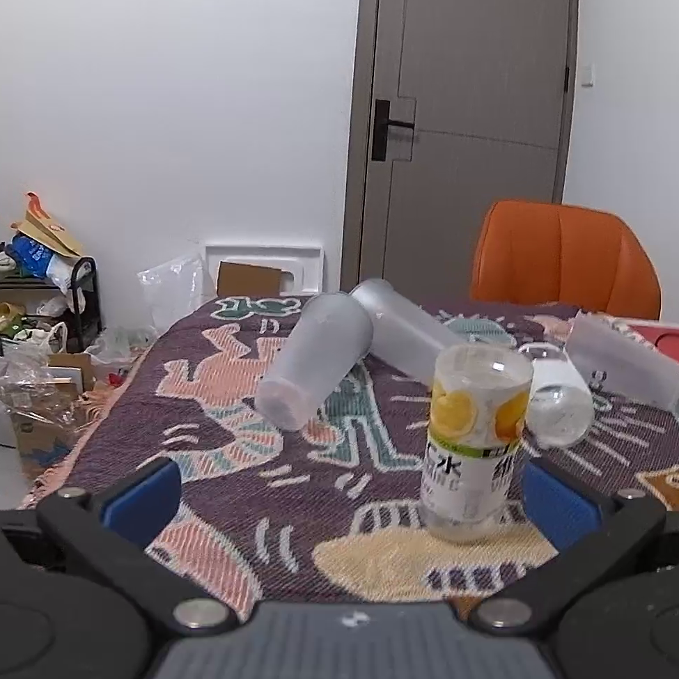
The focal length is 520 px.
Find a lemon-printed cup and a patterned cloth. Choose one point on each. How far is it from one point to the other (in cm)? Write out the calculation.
Lemon-printed cup: pixel (480, 390), depth ~ 27.6 cm
Patterned cloth: pixel (310, 512), depth ~ 34.4 cm
Offset in the image plane ~ 13.6 cm
Depth offset = 34.4 - 27.6 = 6.8 cm
Total distance = sqrt(offset in the image plane**2 + depth offset**2) = sqrt(13.6**2 + 6.8**2) = 15.2 cm
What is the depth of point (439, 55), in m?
1.669
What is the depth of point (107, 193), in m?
1.747
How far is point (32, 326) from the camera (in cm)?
156.3
